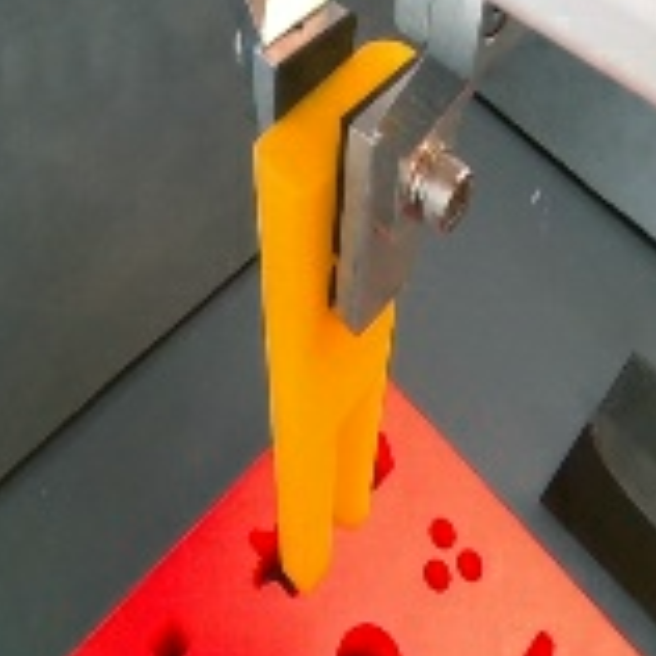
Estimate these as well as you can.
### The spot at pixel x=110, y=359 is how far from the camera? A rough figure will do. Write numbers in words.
Forty-five centimetres

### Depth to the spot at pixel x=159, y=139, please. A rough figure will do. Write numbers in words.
Forty-six centimetres

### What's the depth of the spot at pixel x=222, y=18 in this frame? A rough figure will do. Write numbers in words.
Forty-nine centimetres

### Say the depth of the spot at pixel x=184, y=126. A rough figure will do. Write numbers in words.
Forty-seven centimetres

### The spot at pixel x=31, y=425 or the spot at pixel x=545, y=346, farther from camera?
The spot at pixel x=545, y=346

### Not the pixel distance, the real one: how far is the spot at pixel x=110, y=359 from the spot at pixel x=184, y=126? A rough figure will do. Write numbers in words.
Fourteen centimetres

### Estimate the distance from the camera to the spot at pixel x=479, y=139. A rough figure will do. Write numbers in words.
Sixty-three centimetres

